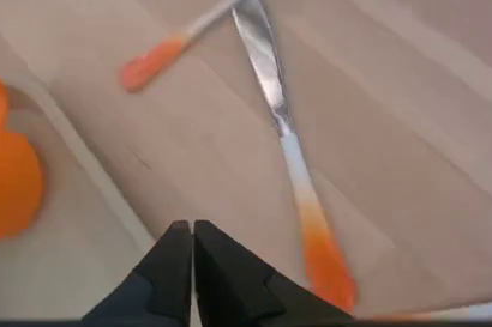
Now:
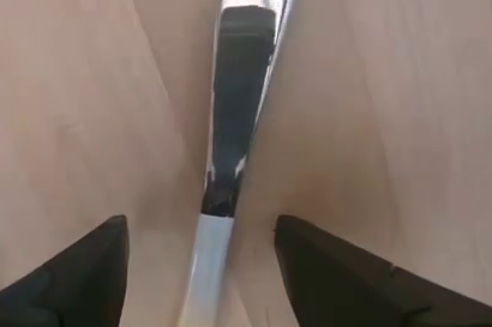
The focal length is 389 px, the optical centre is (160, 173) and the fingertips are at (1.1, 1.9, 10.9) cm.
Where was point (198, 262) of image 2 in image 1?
[289, 159]
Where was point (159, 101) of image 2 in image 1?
[243, 108]
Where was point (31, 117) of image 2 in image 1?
[194, 139]
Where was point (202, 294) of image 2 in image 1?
[298, 174]
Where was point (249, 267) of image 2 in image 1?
[312, 151]
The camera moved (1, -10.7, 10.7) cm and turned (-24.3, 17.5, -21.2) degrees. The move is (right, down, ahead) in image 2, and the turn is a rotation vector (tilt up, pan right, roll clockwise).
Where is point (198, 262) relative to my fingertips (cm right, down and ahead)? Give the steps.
Match in image 1: (289, 159)
Lens distortion: small
Without the rotation = (289, 159) rotated by (24.3, -17.5, 21.2) degrees = (200, 19)
Shift in y = 19 - 262 = -243 px
Pixels from centre = 19 - 173 = -154 px
Depth = (focal length * move down - pixels from centre * move ahead) / shift = (389 * (-10.7) - (-154) * 10.7) / (-243) = (-4162.3 - (-1647.8)) / (-243) = -2514.5 / (-243) = 10.3 cm
Right of the camera = (x - centre x) * depth / focal length = (198 - 160) * 10.3 / 389 = 1.0 cm
Down from the camera = (y - centre y) * depth / focal length = (262 - 173) * 10.3 / 389 = 2.4 cm
Offset = (right, down, depth) - fingertips = (1.0, 2.4, 10.3) - (1.1, 1.9, 10.9) = (-0.1, 0.5, -0.6) cm
If I closed now, would that point be between the fingertips? yes
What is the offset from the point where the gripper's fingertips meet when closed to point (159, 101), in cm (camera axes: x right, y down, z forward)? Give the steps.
Match in image 1: (243, 108)
Lens distortion: small
Without the rotation = (243, 108) rotated by (24.3, -17.5, 21.2) degrees = (181, -60)
Shift in y = -60 - 101 = -161 px
Pixels from centre = -60 - 173 = -233 px
Depth = (focal length * move down - pixels from centre * move ahead) / shift = (389 * (-10.7) - (-233) * 10.7) / (-161) = (-4162.3 - (-2493.1)) / (-161) = -1669.2 / (-161) = 10.4 cm
Right of the camera = (x - centre x) * depth / focal length = (159 - 160) * 10.4 / 389 = 0.0 cm
Down from the camera = (y - centre y) * depth / focal length = (101 - 173) * 10.4 / 389 = -1.9 cm
Offset = (right, down, depth) - fingertips = (0.0, -1.9, 10.4) - (1.1, 1.9, 10.9) = (-1.1, -3.8, -0.5) cm
If I closed now, would that point be between the fingertips? no
